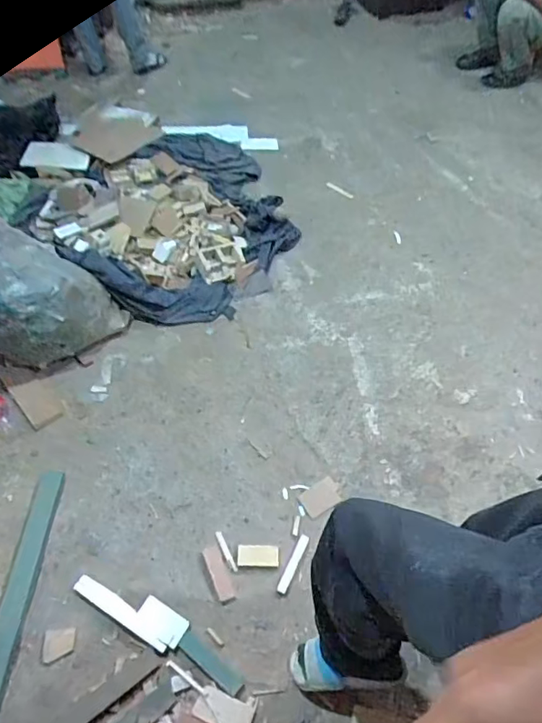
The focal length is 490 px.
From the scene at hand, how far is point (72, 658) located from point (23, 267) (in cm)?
95.2

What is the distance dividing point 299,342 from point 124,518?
74.3 centimetres

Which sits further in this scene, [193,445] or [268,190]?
[268,190]

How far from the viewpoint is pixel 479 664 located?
0.257m

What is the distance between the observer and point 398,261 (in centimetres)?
188.2

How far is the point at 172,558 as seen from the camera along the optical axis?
1.212 meters

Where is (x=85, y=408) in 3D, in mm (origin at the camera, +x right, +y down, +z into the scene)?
(-546, 139, 1450)

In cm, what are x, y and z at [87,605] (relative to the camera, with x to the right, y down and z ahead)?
(-42.6, 56.5, 114.3)

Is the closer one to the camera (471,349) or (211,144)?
(471,349)

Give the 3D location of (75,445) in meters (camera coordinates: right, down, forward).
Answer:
(-0.546, 0.234, 1.375)

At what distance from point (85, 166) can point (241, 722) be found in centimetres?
183.2

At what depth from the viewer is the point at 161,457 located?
54.38 inches

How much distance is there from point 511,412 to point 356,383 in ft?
1.609

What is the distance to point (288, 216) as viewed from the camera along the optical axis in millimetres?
1929

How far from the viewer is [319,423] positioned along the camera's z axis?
144.9 cm

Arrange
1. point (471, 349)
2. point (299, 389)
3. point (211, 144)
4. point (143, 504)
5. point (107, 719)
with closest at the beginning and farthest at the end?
point (107, 719) → point (143, 504) → point (299, 389) → point (471, 349) → point (211, 144)

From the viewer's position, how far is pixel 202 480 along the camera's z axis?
133.9 centimetres

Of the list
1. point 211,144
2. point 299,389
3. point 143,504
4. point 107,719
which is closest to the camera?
point 107,719

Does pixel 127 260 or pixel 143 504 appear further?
pixel 127 260

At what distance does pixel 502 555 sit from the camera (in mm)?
480

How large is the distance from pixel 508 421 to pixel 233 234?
115.1 cm

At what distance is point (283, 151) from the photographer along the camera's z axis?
7.232 feet

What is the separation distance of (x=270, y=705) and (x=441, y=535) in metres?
0.746
